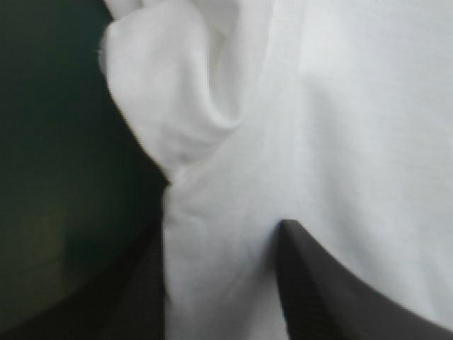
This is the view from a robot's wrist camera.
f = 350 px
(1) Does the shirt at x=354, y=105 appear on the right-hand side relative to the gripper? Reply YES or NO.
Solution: YES
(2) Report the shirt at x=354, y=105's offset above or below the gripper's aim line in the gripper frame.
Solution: Move 4.2cm up.
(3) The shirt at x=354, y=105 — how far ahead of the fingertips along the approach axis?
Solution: 2.6cm in the pointing direction.
